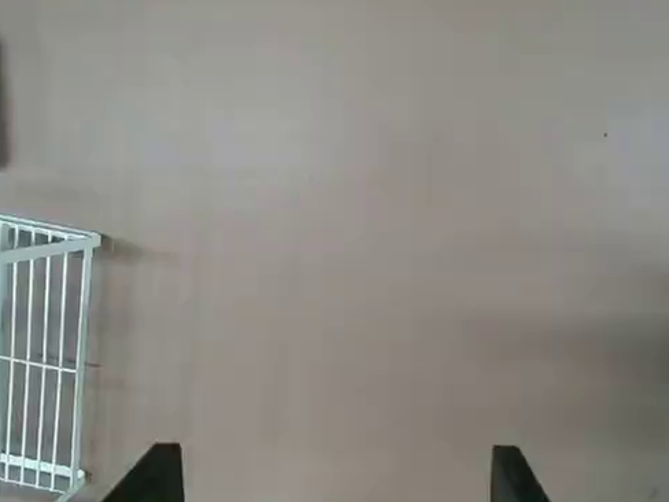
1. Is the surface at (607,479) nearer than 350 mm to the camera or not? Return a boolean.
False
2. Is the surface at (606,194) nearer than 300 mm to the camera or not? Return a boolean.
False
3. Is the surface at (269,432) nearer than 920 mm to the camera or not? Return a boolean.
True
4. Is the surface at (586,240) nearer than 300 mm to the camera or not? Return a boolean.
False
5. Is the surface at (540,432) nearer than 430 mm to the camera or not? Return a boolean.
False
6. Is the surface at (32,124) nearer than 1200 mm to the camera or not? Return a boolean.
True
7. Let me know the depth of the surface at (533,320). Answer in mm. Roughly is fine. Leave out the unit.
548
